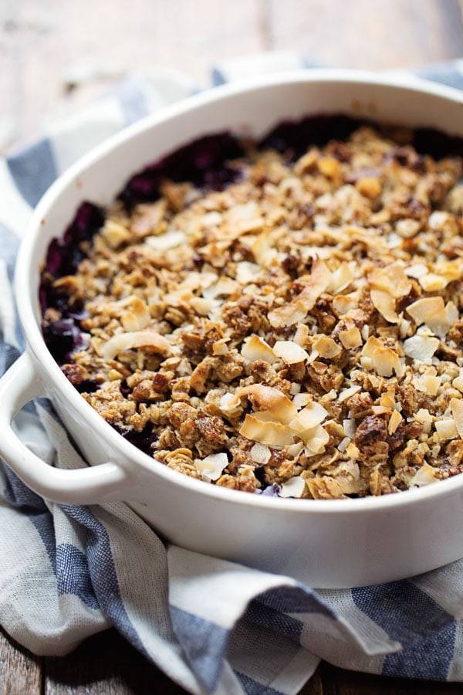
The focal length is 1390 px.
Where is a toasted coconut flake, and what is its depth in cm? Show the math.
Location: (302, 298)
Endpoints: (276, 327), (327, 268)
Size in pixels = √((327 − 276)² + (327 − 268)²) = 78 px
Physical size ≈ 3.2 cm
Depth = focal length × physical size ÷ size in pixels = 1390 × 3.2 ÷ 78 = 57.0 cm
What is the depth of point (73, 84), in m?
0.741
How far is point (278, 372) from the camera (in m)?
0.553
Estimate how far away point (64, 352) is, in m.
0.579
